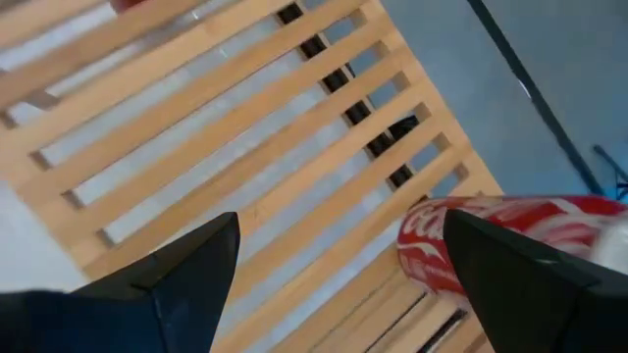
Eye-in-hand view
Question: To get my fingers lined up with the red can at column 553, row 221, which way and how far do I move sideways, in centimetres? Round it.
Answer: Roughly 9 cm to the right for the red can at column 553, row 221.

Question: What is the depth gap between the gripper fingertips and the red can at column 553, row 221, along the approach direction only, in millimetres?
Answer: It's 25 mm.

